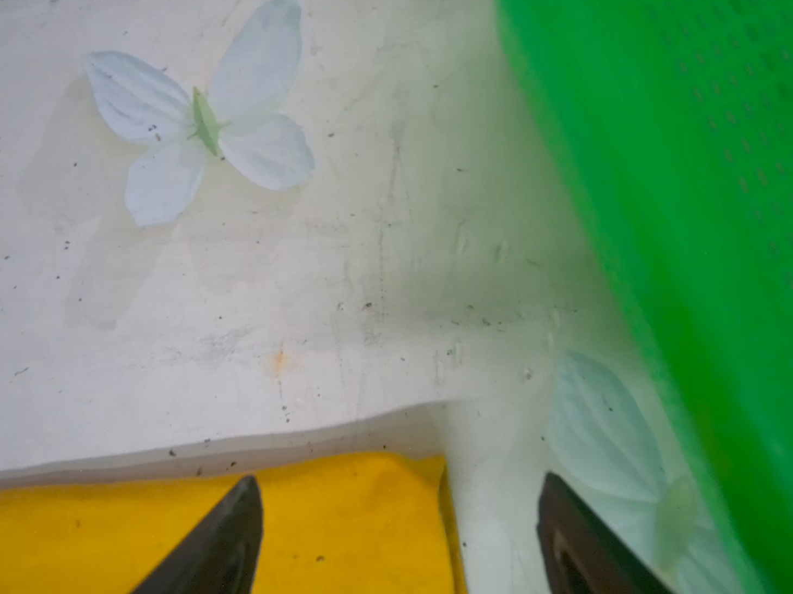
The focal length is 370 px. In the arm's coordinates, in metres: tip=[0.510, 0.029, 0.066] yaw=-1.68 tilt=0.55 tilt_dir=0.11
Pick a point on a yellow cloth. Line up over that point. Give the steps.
Yellow cloth: pixel (360, 527)
Going straight down, the gripper lands at: (413, 430)
Gap right in the picture ≈ -0.020 m
Gap up in the picture ≈ -0.032 m
Picture right, in the arm's axes = (cos(yaw), sin(yaw)) = (cos(-1.68), sin(-1.68)) = (-0.109, -0.994)
Picture up, in the arm's axes = (-sin(yaw), cos(yaw)) = (0.994, -0.109)
Move = gap right · picture right + gap up · picture up = -0.020 · (-0.109, -0.994) + (-0.032) · (0.994, -0.109) = (-0.030, 0.023) m
Target = tip + move = (0.510, 0.029) + (-0.030, 0.023) = (0.480, 0.052) m
Length of the move = √((-0.030)² + 0.023²) = 0.038 m
Lined up already (within 0.02 m)? 0.038 ≥ 0.02, so no
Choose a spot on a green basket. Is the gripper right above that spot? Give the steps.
Green basket: pixel (723, 71)
Going straight down, the gripper lands at: (413, 430)
Gap right in the picture ≈ 0.115 m
Gap up in the picture ≈ 0.125 m
Picture right, in the arm's axes = (cos(yaw), sin(yaw)) = (cos(-1.68), sin(-1.68)) = (-0.109, -0.994)
Picture up, in the arm's axes = (-sin(yaw), cos(yaw)) = (0.994, -0.109)
Move = gap right · picture right + gap up · picture up = 0.115 · (-0.109, -0.994) + 0.125 · (0.994, -0.109) = (0.112, -0.128) m
Target = tip + move = (0.510, 0.029) + (0.112, -0.128) = (0.622, -0.099) m
Length of the move = √(0.112² + (-0.128)²) = 0.170 m
Lined up (within 0.02 m)? 0.170 ≥ 0.02, so no
